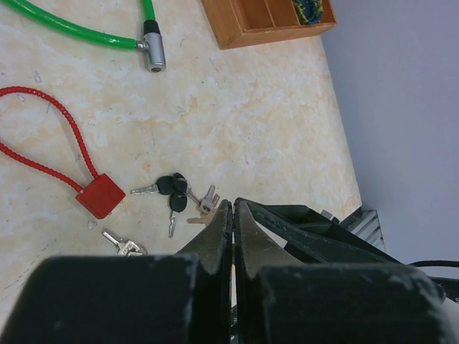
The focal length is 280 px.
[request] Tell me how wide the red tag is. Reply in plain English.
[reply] Something like 0.034 metres.
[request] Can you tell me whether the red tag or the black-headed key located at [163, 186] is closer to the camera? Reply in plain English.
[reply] The red tag is in front.
